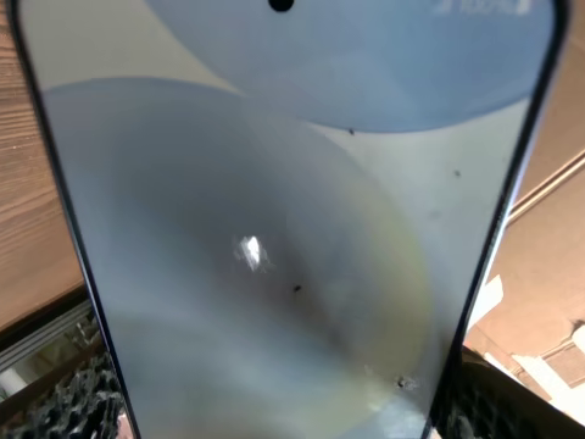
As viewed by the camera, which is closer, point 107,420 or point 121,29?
point 121,29

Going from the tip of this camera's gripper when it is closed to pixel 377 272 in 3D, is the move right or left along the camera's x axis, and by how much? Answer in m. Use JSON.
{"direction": "right", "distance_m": 0.018}

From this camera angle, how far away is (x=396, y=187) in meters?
0.069

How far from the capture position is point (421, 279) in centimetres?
7.7

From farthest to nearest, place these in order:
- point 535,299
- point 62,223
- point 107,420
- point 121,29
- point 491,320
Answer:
1. point 491,320
2. point 535,299
3. point 62,223
4. point 107,420
5. point 121,29

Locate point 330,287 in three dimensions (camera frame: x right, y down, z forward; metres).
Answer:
(0.007, 0.013, 0.078)

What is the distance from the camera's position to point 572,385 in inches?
37.52

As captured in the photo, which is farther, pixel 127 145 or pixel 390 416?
pixel 390 416

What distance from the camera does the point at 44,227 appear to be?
1.050 ft

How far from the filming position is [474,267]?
76 millimetres

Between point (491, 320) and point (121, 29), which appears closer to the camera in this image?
point (121, 29)

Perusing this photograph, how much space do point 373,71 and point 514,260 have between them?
0.977 m

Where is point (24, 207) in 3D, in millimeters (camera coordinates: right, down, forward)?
(-194, -8, 283)

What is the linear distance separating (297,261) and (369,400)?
4.1cm

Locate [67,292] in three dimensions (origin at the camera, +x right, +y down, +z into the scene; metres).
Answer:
(-0.258, 0.083, 0.449)

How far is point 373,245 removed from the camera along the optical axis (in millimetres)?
74

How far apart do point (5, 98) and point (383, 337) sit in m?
0.228

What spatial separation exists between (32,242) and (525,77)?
0.362 meters

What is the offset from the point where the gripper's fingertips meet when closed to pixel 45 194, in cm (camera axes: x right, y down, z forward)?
(-18.1, -5.3, 19.5)

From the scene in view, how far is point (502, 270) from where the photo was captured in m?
0.917

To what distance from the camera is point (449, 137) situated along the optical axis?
0.065 meters

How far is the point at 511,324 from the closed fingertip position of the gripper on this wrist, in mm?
1036

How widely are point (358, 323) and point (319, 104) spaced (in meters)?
0.045

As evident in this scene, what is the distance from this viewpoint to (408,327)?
8.1cm

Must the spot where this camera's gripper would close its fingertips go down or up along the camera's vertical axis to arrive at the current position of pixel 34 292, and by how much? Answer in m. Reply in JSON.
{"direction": "down", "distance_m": 0.038}

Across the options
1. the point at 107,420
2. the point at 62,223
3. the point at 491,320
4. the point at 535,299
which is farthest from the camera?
the point at 491,320

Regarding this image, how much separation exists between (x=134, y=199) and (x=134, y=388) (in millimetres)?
48
